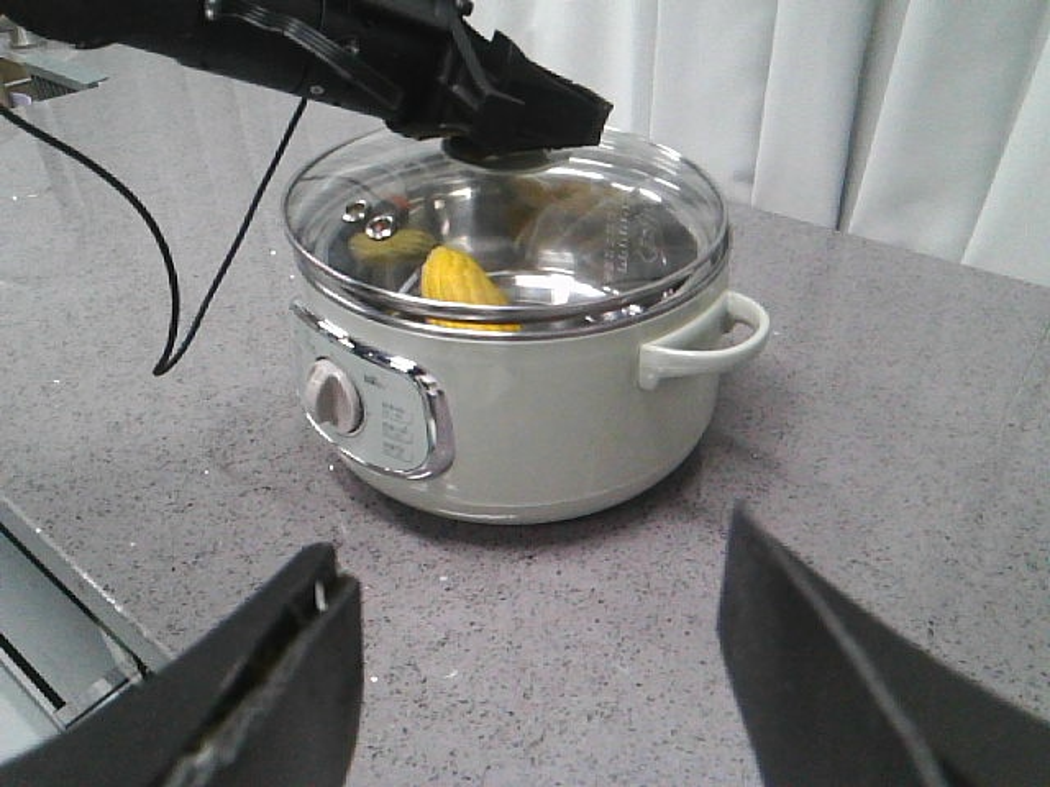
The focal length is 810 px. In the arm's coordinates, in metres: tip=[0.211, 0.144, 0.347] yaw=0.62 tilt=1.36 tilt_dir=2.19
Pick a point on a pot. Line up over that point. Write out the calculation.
Pot: at (511, 412)
Going straight down, the gripper lands: below the picture
Gap right in the picture ≈ -0.011 m
Gap up in the picture ≈ 0.222 m
Picture right, in the arm's axes = (cos(yaw), sin(yaw)) = (cos(0.62), sin(0.62)) = (0.814, 0.581)
Picture up, in the arm's axes = (-sin(yaw), cos(yaw)) = (-0.581, 0.814)
Move = gap right * picture right + gap up * picture up = -0.011 * (0.814, 0.581) + 0.222 * (-0.581, 0.814) = (-0.138, 0.174) m
New position = tip + move = (0.211, 0.144) + (-0.138, 0.174) = (0.073, 0.318) m
Distance to move = sqrt((-0.138)^2 + 0.174^2) = 0.222 m
Lined up already (within 0.02 m)? 0.222 >= 0.02, so no
